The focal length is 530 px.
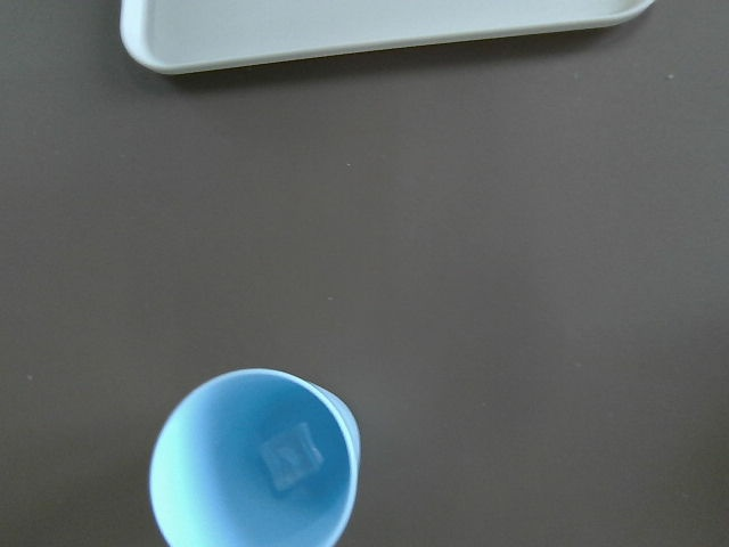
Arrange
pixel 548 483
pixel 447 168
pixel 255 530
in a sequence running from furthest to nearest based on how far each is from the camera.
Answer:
pixel 447 168 → pixel 548 483 → pixel 255 530

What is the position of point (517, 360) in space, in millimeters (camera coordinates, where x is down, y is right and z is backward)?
(44, 76, -262)

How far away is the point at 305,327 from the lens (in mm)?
281

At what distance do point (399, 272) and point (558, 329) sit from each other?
8.5 centimetres

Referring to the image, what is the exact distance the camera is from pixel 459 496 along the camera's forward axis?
0.841 feet

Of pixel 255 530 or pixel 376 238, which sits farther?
pixel 376 238

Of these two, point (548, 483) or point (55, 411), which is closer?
point (548, 483)

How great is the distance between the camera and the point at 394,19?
0.298 metres

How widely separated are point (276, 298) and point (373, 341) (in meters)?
0.058

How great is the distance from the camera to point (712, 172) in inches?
10.31

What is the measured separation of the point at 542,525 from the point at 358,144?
0.704 ft

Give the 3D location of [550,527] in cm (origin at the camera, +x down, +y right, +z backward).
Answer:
(12.1, 8.7, -24.8)

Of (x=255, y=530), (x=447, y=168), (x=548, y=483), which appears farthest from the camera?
(x=447, y=168)

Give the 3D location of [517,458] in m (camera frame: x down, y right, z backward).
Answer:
(0.091, 0.074, -0.255)

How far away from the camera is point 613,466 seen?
0.815 ft

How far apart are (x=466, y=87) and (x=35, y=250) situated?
26.7 cm

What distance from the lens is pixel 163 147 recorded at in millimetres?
310

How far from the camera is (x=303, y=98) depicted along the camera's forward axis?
11.87 inches

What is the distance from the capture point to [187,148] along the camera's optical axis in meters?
0.308

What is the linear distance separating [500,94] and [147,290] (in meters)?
0.224

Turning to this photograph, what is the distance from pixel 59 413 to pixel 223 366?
99 mm

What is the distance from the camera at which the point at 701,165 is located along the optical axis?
263 millimetres
